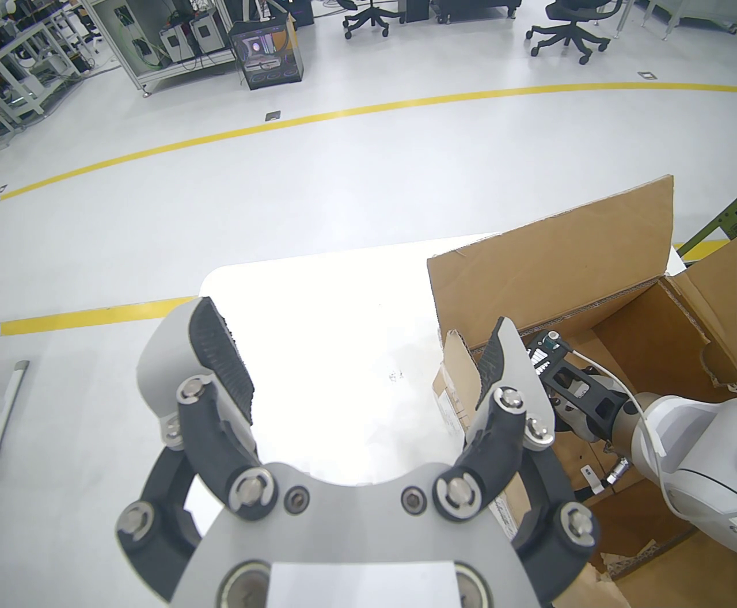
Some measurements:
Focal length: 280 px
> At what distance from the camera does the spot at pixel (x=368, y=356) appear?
488 millimeters
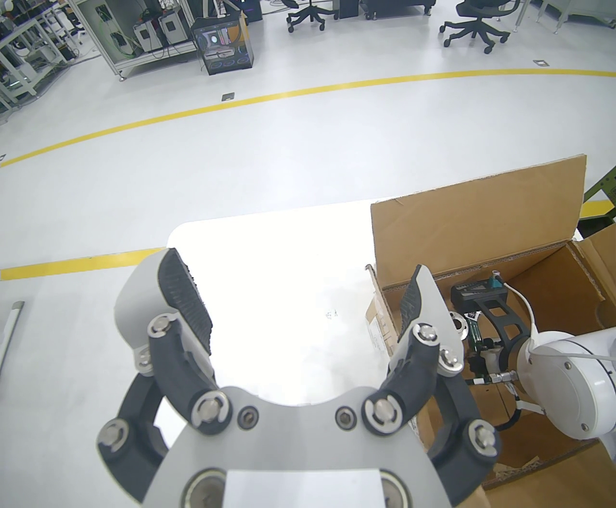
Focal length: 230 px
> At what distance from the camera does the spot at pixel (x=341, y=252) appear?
526 millimeters
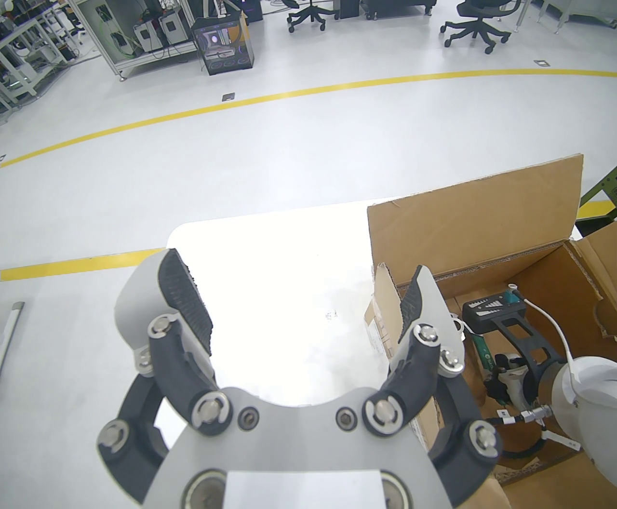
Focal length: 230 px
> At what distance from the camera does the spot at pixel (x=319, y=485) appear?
49 millimeters
